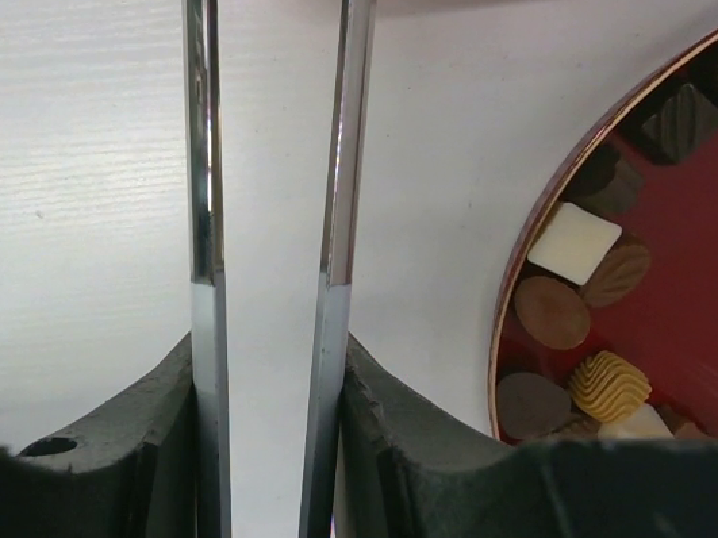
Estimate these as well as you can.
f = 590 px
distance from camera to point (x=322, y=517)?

10.4 cm

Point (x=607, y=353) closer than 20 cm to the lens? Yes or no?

no

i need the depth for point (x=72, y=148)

22.6 cm

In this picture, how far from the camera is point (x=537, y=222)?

23.7 cm

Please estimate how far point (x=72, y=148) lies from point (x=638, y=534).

24.2 cm

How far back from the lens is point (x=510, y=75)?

23.8 cm

